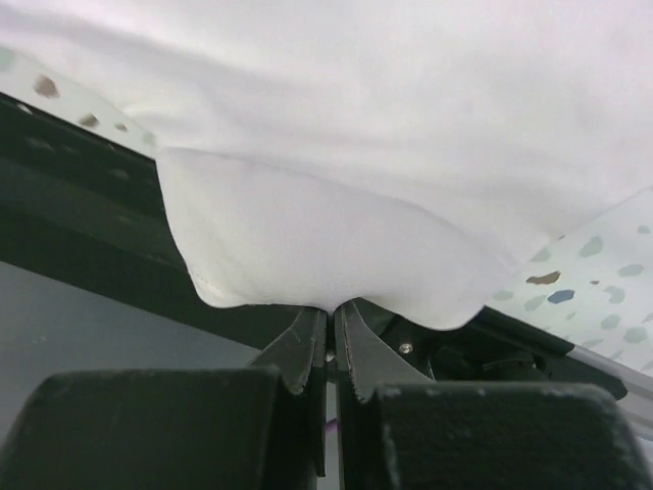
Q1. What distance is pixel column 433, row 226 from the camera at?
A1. 20.7 centimeters

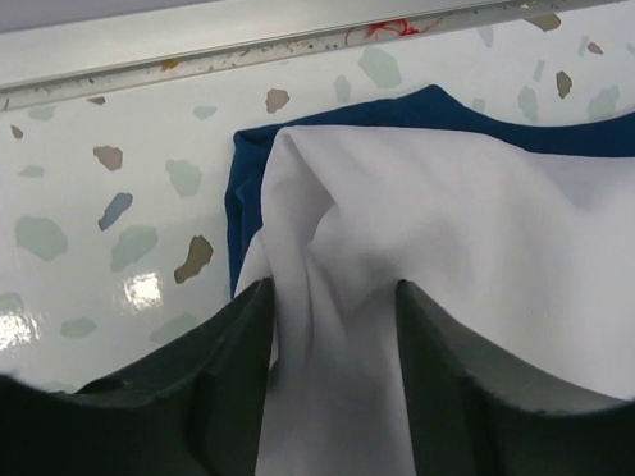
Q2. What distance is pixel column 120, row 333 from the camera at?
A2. 18.8 centimeters

